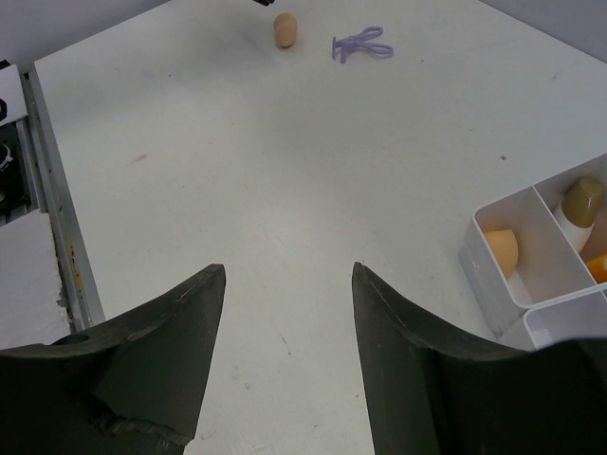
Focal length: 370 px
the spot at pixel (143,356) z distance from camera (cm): 7.6
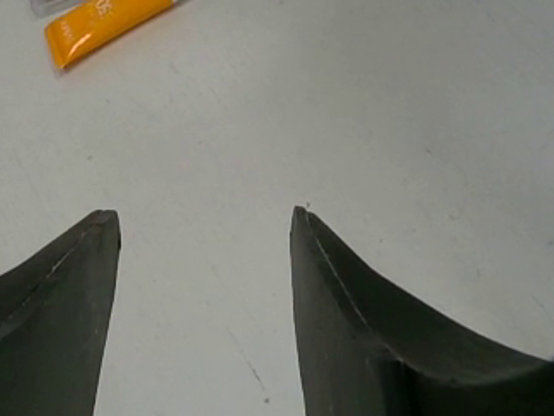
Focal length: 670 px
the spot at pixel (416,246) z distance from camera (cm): 34.9
